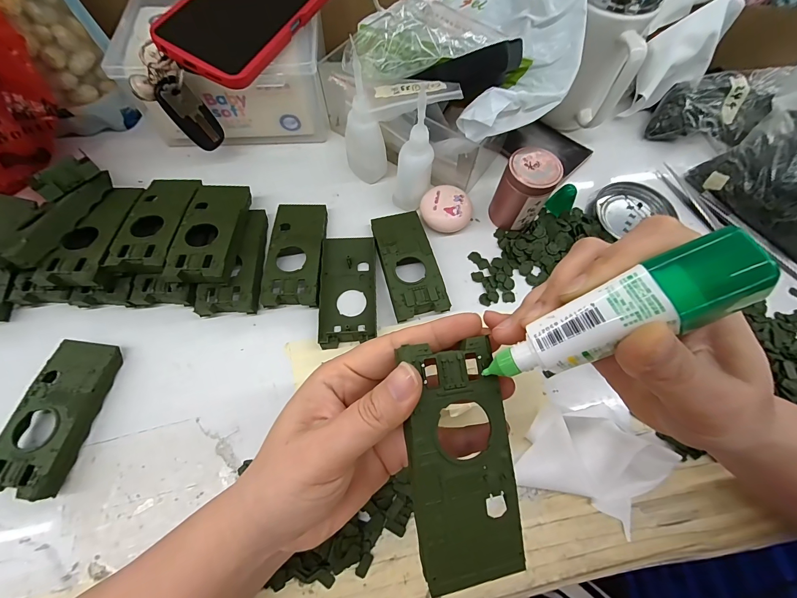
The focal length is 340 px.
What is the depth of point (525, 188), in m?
0.288
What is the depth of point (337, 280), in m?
0.288
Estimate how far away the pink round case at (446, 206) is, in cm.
32.5
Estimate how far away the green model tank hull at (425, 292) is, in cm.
30.3
